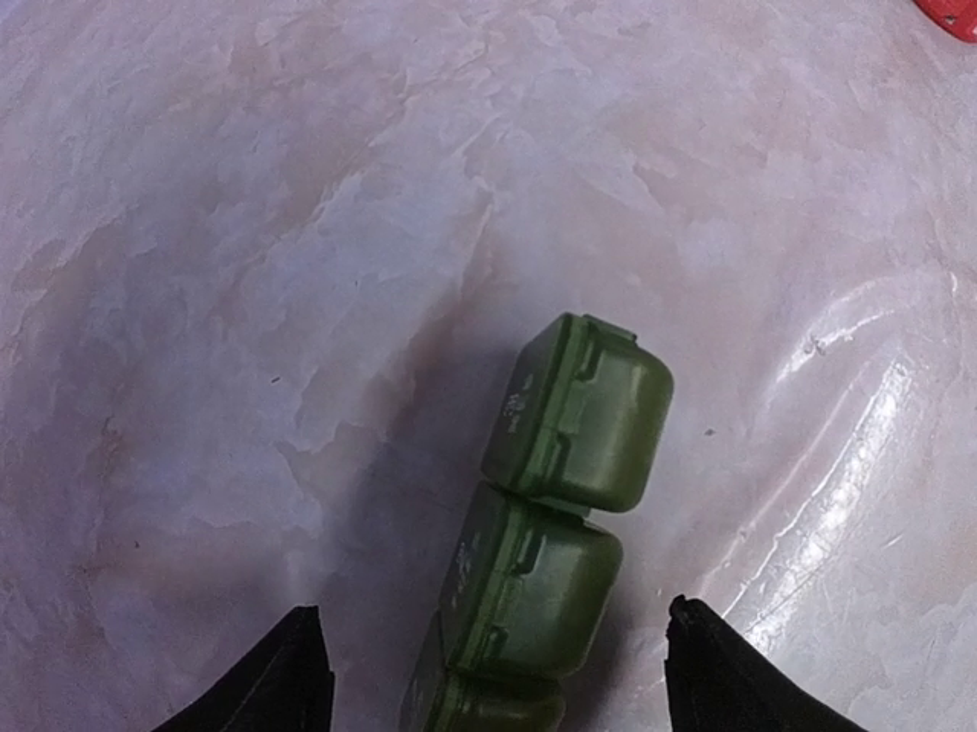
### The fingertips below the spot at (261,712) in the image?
No.

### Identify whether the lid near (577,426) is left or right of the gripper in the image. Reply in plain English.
Right, as far as I can tell.

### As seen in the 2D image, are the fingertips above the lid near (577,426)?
No.

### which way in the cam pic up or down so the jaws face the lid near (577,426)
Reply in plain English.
Go up.

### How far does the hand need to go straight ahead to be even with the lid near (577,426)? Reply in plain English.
Something like 9 mm.

